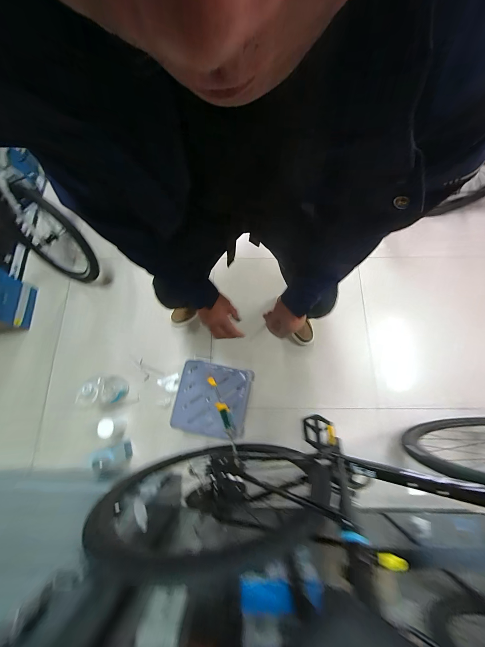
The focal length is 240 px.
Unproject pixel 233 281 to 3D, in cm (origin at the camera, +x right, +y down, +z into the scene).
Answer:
(-4.9, -23.0, 134.3)

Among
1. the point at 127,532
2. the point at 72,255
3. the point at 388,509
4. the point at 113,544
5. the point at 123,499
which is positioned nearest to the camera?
the point at 113,544

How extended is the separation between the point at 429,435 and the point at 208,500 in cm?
93.1

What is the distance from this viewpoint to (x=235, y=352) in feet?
3.98

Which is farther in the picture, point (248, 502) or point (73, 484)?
point (73, 484)

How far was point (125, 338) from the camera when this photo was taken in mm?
1203

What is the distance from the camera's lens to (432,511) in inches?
39.61

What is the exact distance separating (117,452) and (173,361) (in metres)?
0.43

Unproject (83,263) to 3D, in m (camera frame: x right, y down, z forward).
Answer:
(-0.855, -0.324, 1.320)

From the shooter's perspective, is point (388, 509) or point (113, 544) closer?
point (113, 544)

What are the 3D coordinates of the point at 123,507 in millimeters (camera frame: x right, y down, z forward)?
(-333, 515, 687)

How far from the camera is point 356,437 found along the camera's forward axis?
1185 millimetres

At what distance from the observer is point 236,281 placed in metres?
1.34

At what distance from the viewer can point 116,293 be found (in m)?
1.24

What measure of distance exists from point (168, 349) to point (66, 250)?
2.340 feet

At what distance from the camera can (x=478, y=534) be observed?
2.824ft

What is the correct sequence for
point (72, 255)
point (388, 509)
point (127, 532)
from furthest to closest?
1. point (72, 255)
2. point (388, 509)
3. point (127, 532)

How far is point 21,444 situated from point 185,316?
2.805 feet

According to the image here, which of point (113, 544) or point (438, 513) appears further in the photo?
point (438, 513)

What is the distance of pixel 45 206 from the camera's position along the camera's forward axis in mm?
917

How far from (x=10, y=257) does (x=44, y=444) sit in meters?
0.91

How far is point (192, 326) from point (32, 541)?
917 mm

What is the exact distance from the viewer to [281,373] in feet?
3.94
